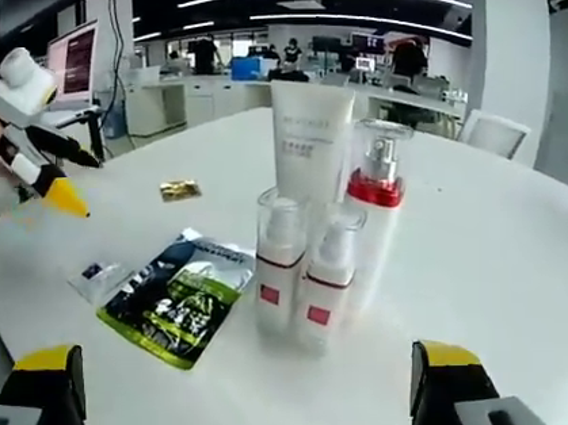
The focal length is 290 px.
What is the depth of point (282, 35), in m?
4.82
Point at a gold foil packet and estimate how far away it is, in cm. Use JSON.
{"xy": [176, 190], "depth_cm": 47.4}
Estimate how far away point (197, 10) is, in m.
4.31
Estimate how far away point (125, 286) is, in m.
0.28
